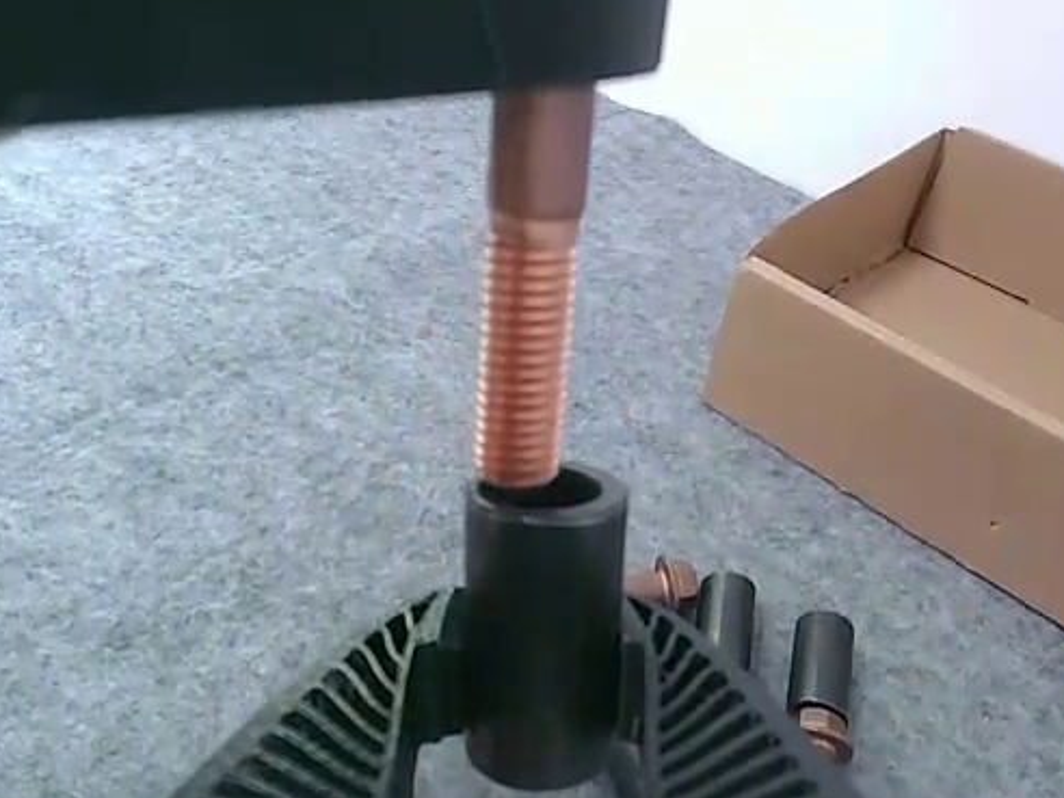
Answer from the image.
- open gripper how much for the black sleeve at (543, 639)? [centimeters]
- I'd put it at 2 centimeters.
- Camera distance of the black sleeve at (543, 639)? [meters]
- Looks like 0.12 meters.
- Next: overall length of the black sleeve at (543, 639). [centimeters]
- around 4 centimeters
